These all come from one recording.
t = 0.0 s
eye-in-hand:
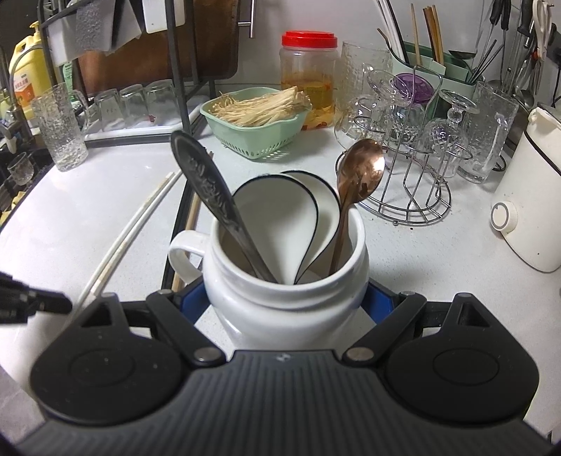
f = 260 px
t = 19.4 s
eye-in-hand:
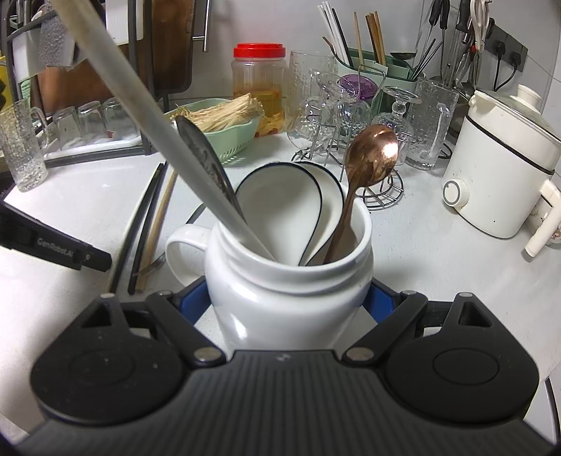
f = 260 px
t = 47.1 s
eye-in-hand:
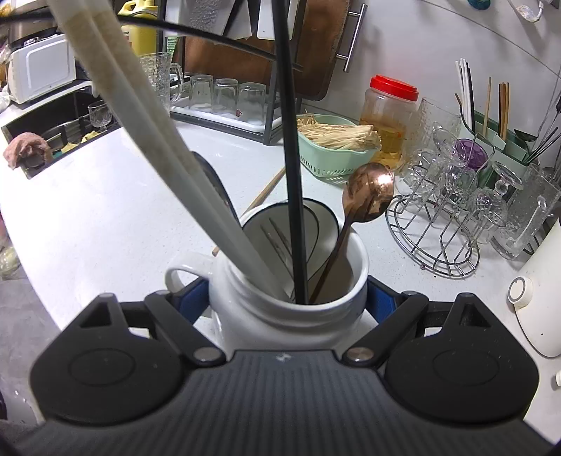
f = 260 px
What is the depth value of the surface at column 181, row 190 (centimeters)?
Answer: Around 6.4 centimeters
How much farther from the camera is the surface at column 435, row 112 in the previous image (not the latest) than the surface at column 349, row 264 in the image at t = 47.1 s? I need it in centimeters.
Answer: 20.9 centimeters
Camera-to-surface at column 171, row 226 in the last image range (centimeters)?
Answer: Around 28.4 centimeters
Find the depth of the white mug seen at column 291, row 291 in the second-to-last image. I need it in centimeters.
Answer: Around 8.8 centimeters
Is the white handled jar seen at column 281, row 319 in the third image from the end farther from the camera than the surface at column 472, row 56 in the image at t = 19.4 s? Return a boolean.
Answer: False
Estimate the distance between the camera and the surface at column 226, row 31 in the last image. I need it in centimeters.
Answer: Around 38.9 centimeters
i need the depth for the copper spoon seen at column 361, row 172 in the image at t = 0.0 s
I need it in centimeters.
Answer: Around 11.1 centimeters
